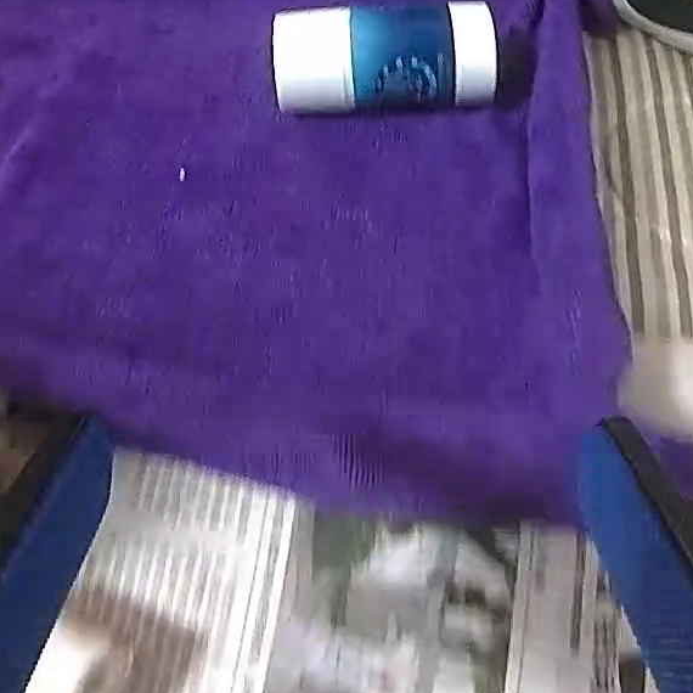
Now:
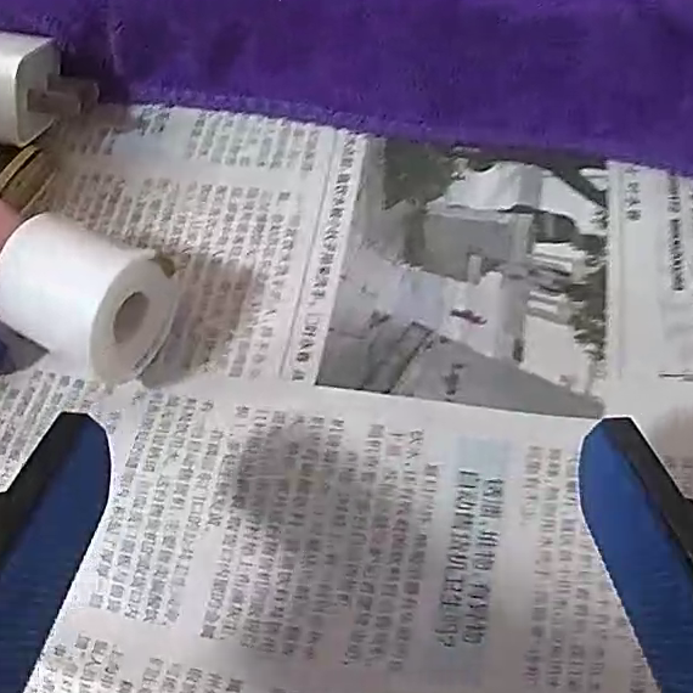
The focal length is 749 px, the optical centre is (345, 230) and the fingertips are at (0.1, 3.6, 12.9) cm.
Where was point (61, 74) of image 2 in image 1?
[8, 414]
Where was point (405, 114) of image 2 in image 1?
[331, 489]
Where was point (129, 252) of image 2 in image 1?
[91, 634]
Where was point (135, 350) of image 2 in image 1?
out of view
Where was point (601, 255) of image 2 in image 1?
[506, 624]
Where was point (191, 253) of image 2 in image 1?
[141, 608]
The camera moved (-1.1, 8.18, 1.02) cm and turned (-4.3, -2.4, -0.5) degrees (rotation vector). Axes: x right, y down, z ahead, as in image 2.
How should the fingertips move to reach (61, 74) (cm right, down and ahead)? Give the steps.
Same point in image 1: (8, 414)
Lens distortion: too large to triangulate
Depth by eye ≈ 19.8 cm
Right of the camera ≈ -8.0 cm
Down from the camera ≈ -4.4 cm
From the fingertips = (right, down, depth) − fingertips = (-8.0, -4.4, 19.8) − (0.1, 3.6, 12.9) = (-8.1, -8.0, 6.9) cm
Would closing now pinch that exact spot? no
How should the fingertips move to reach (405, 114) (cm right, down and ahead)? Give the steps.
Same point in image 1: (331, 489)
Lens distortion: small
Corrected for the turn = (331, 489) rotated by (4.3, 2.4, 0.5) degrees = (360, 428)
Parallax in y = 428 − 114 = 314 px
Pixels from centre = 428 − 230 = 198 px
Depth = (focal length × move down − pixels from centre × move ahead) / parallax = (749 × 8.18 − 198 × 1.02) / 314 = (6126.82 − 201.96) / 314 = 5924.86 / 314 = 18.9 cm
Right of the camera = (x − centre x) × depth / focal length = (405 − 345) × 18.9 / 749 = 1.5 cm
Down from the camera = (y − centre y) × depth / focal length = (114 − 230) × 18.9 / 749 = -2.9 cm
From the fingertips = (right, down, depth) − fingertips = (1.5, -2.9, 18.9) − (0.1, 3.6, 12.9) = (1.4, -6.5, 6.0) cm
Would closing now pinch that exact spot? no
